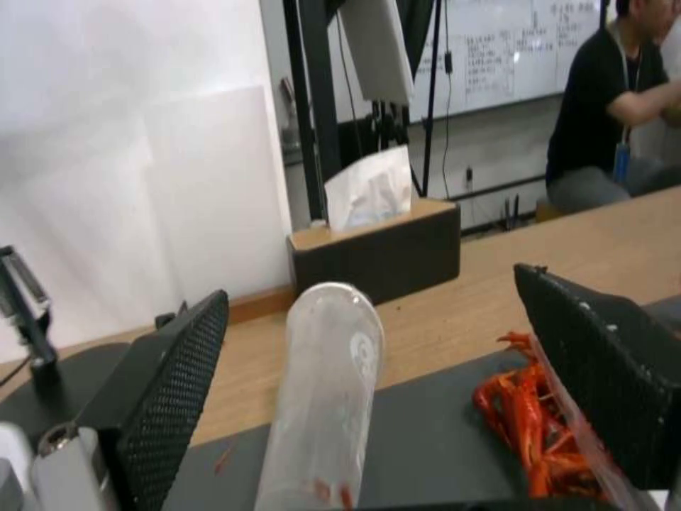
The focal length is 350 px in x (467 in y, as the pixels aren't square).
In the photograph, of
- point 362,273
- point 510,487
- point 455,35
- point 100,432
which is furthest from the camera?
point 455,35

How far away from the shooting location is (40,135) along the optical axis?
0.470 metres

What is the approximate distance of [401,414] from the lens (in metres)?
0.298

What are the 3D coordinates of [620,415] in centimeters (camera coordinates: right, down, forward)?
(6.2, 2.6, 7.5)

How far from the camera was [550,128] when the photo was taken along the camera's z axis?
2.563m

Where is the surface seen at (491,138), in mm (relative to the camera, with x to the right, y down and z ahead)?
(1124, -670, 2541)

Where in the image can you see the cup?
[323, 398]

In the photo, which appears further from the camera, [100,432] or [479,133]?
[479,133]

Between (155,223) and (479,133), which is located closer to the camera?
(155,223)

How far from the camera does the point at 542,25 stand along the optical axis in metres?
2.257

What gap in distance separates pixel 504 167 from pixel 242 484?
2771mm

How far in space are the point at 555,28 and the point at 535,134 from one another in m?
0.542

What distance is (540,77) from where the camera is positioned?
2342mm

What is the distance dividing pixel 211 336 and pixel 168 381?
0.023 metres

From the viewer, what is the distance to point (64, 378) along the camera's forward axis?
37.5cm

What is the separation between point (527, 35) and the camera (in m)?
2.260

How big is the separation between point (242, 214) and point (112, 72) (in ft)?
0.742

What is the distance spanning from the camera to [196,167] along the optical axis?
469 mm
